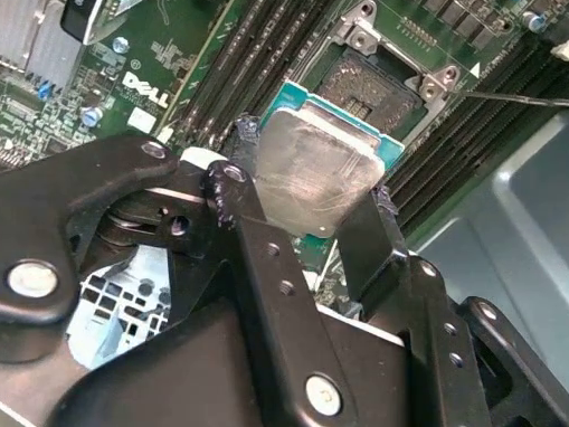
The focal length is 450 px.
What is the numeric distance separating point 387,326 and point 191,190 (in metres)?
0.056

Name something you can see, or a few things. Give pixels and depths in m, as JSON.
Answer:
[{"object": "cpu", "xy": [315, 167], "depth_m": 0.144}]

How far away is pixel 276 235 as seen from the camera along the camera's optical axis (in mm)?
92

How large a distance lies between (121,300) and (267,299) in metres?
0.282

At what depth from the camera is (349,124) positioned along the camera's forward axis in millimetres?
139

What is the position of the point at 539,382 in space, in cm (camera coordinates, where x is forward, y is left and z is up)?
(9.4, -5.4, -3.6)

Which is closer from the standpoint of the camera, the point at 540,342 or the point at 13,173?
the point at 13,173

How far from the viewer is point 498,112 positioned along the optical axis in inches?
9.43

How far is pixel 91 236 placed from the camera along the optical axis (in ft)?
0.288

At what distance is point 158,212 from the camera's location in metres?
0.103

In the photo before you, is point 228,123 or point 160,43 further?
point 228,123

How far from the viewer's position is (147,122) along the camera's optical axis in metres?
0.247

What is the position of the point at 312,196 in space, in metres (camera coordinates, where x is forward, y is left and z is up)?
(0.151, -0.009, 0.006)

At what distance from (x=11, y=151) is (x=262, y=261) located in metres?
0.242

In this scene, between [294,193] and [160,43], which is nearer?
[294,193]

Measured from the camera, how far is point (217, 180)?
0.106 meters

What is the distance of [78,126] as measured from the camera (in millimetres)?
249

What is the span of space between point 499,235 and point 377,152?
13.0 cm
